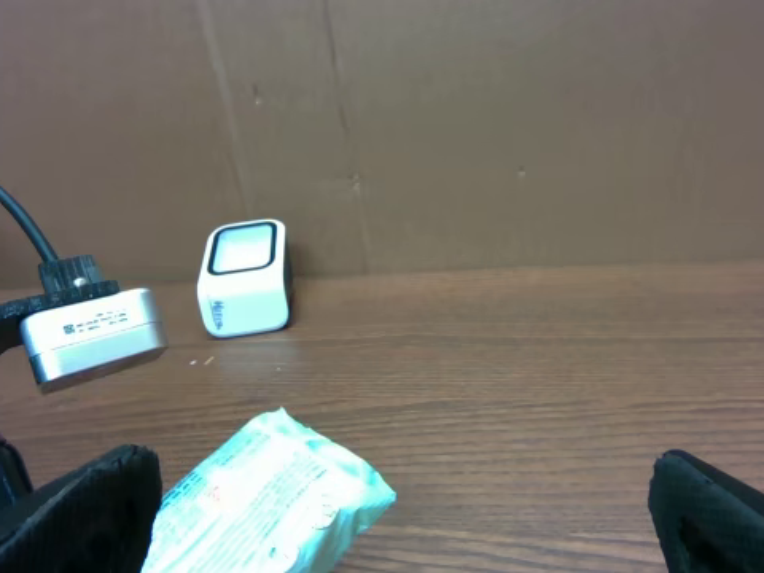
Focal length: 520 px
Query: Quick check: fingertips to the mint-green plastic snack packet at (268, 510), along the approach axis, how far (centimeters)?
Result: approximately 6.4 cm
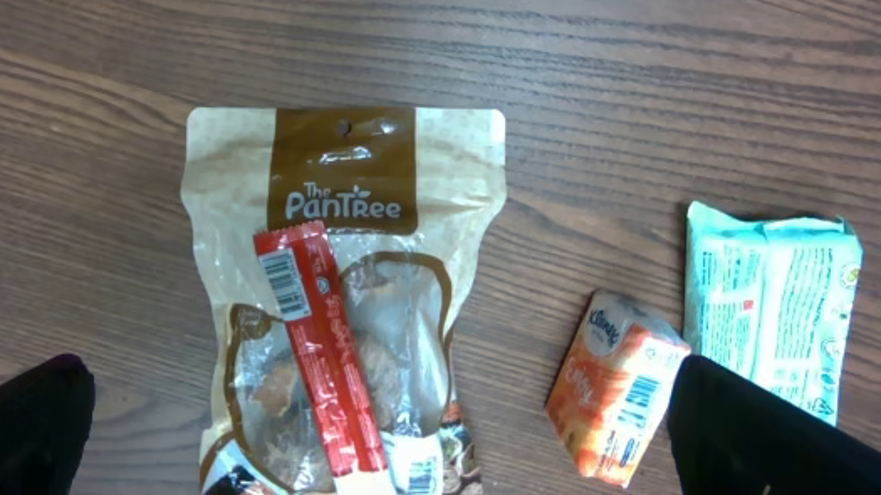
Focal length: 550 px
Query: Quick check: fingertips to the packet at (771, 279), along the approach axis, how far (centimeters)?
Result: approximately 14.5 cm
